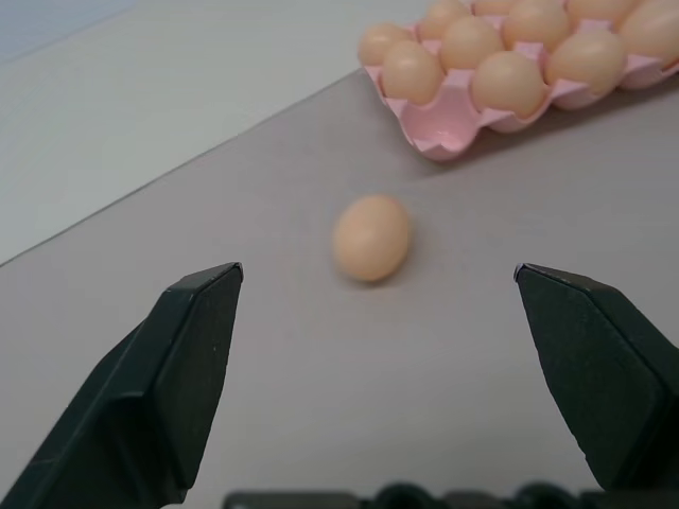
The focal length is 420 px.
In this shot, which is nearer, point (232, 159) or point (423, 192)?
point (423, 192)

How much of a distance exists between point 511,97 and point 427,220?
0.278 feet

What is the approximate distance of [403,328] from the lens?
0.196m

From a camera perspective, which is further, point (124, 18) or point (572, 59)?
point (124, 18)

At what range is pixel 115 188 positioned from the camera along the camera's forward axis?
12.30 inches

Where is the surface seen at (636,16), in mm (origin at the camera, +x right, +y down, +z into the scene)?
(172, -141, 239)

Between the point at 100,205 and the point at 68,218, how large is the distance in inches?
1.00

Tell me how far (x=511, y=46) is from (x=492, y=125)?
66 millimetres

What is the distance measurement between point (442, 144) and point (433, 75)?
0.177 ft

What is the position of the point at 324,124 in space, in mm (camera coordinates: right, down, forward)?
(-12, -99, 309)

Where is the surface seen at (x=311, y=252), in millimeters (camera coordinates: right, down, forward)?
(-16, -3, 234)

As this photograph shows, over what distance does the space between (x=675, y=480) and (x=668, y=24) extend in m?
0.269

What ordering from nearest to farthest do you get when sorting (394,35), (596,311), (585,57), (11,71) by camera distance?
1. (596,311)
2. (585,57)
3. (394,35)
4. (11,71)

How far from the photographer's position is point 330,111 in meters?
0.316

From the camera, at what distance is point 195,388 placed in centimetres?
7.0

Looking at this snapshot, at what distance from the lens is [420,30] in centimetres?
29.6

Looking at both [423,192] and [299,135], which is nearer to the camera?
[423,192]

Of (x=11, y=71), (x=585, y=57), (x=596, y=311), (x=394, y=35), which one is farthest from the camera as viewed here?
(x=11, y=71)

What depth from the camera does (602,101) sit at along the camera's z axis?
10.50 inches

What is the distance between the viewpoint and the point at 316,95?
1.091ft

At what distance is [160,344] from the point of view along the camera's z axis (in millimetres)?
64

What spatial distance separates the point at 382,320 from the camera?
20.1cm

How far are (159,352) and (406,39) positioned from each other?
11.55 inches
